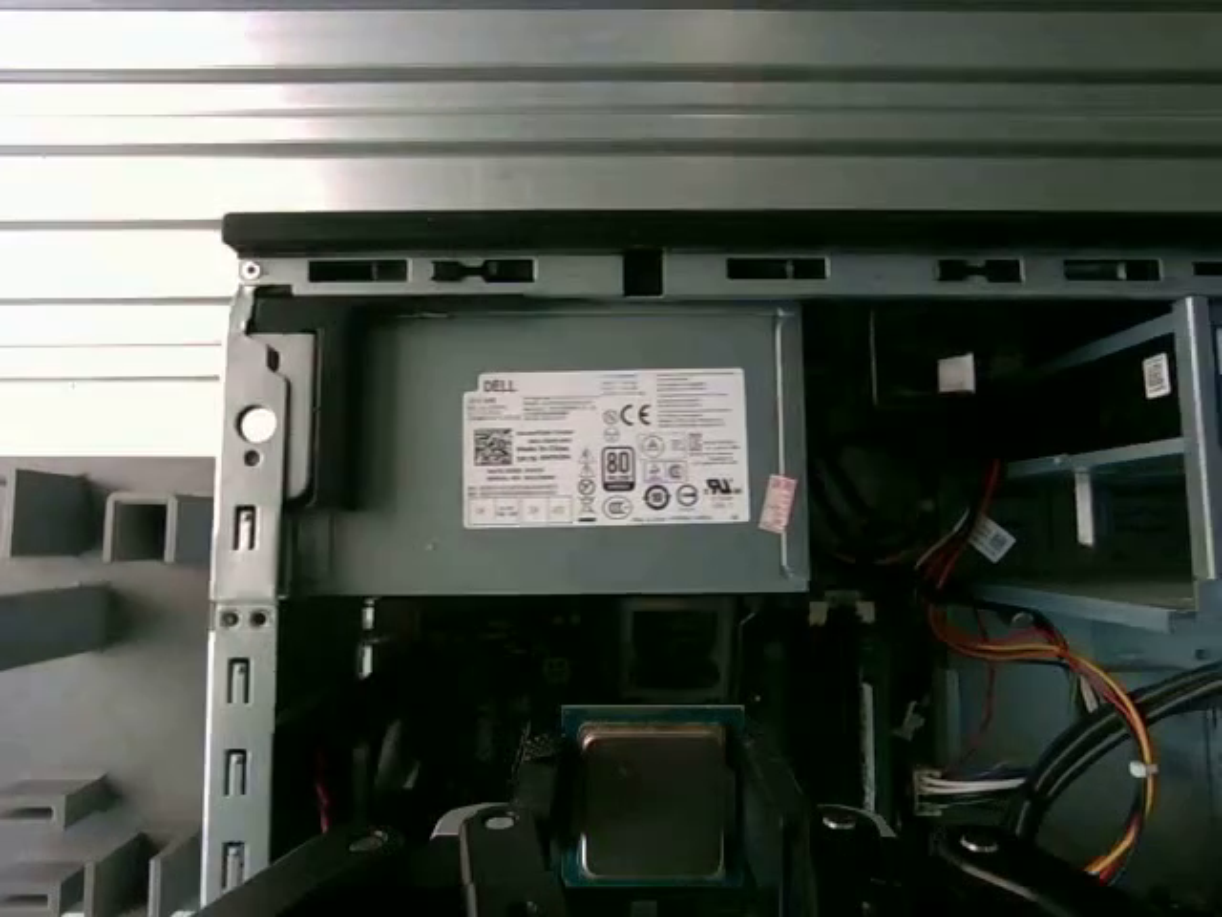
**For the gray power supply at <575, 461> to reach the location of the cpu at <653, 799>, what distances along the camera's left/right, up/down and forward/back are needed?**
Right 1.8 centimetres, down 6.7 centimetres and back 5.9 centimetres.

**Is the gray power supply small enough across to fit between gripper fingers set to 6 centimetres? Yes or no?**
No.

